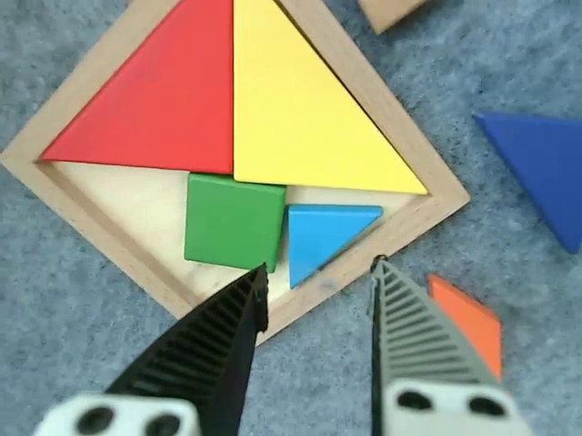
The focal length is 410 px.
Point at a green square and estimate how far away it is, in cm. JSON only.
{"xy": [233, 217], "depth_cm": 15.2}
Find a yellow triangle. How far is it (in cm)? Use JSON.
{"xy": [304, 133], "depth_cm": 13.9}
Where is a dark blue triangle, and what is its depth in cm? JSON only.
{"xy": [540, 147], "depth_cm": 13.6}
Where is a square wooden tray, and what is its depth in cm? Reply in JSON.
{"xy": [95, 197], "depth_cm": 15.8}
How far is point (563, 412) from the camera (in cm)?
19.1
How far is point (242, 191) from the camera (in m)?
0.15
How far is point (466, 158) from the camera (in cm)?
14.9
